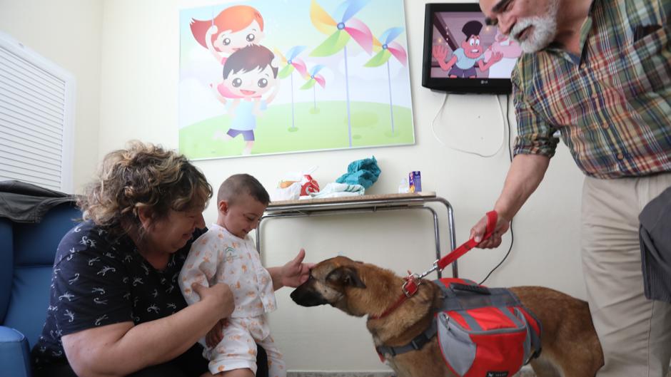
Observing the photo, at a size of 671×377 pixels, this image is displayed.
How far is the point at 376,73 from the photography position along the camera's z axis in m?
2.69

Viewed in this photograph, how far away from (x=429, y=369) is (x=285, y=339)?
1.33m

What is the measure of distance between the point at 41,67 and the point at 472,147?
2862mm

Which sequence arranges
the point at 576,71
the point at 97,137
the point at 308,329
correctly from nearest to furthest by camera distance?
the point at 576,71, the point at 308,329, the point at 97,137

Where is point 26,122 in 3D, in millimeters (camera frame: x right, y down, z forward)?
(-1920, -407, 2398)

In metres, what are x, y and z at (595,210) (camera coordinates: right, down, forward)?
(0.94, 0.08, 1.40)

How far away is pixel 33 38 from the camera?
2457 millimetres

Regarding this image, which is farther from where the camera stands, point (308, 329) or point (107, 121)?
point (107, 121)

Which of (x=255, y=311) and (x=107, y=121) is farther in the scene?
(x=107, y=121)

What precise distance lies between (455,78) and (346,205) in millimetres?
1162

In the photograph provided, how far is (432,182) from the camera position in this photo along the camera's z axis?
8.48 feet

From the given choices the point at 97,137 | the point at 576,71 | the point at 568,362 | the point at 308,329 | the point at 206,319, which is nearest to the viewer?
the point at 206,319

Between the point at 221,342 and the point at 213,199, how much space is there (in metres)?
1.60

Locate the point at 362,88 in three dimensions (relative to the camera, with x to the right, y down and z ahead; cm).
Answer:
(19, -70, 269)

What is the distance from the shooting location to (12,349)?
37.6 inches

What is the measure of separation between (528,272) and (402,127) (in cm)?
124

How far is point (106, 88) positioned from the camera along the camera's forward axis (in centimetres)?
306

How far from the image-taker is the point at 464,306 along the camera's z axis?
59.5 inches

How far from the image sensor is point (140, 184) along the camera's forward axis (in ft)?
3.60

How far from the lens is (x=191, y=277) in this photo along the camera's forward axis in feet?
4.25

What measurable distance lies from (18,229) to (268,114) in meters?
1.61

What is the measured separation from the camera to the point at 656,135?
114 centimetres

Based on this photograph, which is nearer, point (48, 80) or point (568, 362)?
point (568, 362)
